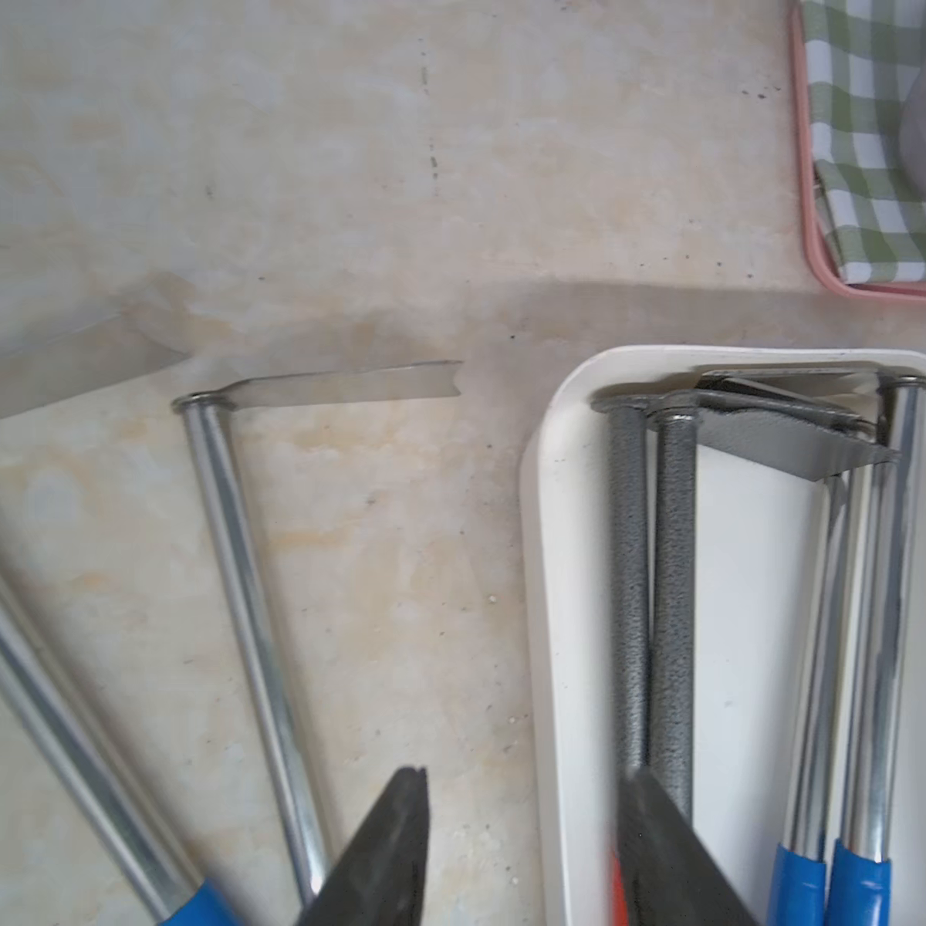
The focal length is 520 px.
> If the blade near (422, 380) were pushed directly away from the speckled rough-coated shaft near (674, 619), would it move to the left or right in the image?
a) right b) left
b
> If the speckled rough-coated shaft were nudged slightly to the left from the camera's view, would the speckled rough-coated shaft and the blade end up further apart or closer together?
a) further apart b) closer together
b
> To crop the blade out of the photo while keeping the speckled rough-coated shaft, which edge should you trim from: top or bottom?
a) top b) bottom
a
